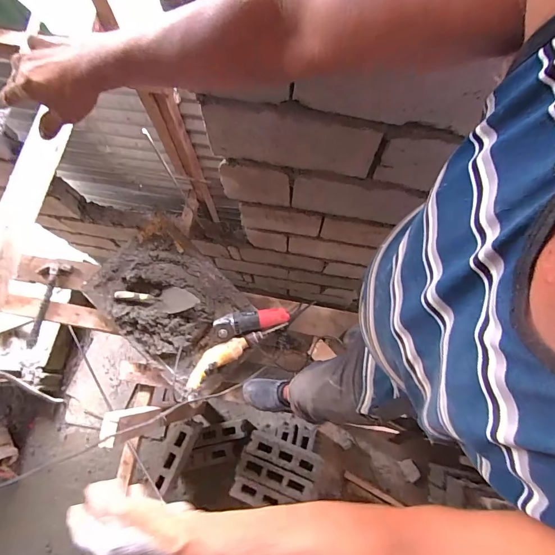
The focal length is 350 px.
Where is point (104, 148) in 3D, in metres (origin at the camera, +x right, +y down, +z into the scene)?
(-0.683, -0.512, 1.376)

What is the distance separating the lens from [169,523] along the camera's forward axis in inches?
14.88

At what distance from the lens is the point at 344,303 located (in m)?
2.330

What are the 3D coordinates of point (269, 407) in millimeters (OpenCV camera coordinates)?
(-29, 464, 1242)

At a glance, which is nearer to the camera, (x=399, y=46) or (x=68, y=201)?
(x=399, y=46)

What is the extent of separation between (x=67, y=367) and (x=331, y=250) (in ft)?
6.277

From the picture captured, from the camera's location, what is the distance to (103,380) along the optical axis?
2196 mm

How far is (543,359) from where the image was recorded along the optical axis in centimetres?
21.1

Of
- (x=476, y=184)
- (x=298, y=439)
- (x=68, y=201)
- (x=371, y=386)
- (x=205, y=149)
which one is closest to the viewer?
(x=476, y=184)

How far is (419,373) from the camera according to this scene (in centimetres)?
38.0

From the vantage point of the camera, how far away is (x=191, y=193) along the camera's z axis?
1515 millimetres

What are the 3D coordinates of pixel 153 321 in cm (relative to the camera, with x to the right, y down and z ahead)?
(-44.6, 15.6, 124.6)

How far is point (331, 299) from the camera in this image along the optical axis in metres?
2.287

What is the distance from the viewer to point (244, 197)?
43.13 inches

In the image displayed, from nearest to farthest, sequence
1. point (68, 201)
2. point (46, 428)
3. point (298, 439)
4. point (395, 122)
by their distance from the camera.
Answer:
point (395, 122)
point (68, 201)
point (298, 439)
point (46, 428)

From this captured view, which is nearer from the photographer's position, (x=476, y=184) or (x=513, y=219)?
(x=513, y=219)

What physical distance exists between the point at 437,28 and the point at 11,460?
108.42 inches

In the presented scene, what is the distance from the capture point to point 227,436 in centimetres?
192.9

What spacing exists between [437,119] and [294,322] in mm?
845

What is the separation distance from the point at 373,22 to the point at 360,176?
0.655 meters

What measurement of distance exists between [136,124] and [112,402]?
1.651m

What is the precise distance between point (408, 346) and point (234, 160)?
0.712 meters

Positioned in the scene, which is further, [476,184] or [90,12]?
[90,12]
